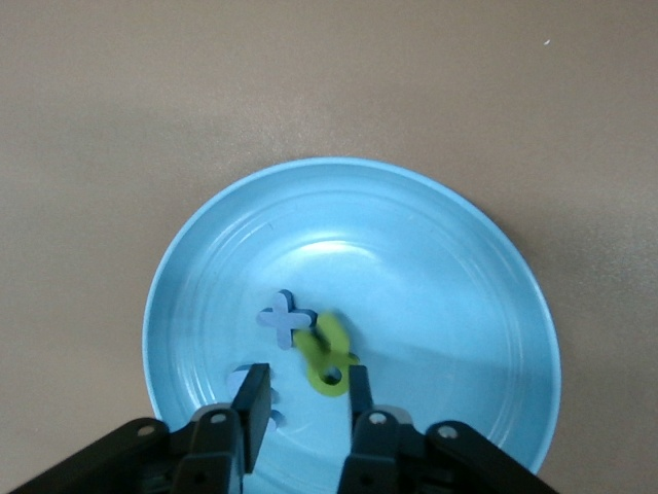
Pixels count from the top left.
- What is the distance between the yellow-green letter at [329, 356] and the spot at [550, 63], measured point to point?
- 171 millimeters
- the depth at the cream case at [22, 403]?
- I can't answer that: there isn't a cream case in the photo.
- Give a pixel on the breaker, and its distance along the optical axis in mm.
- I can't find the breaker in this picture.
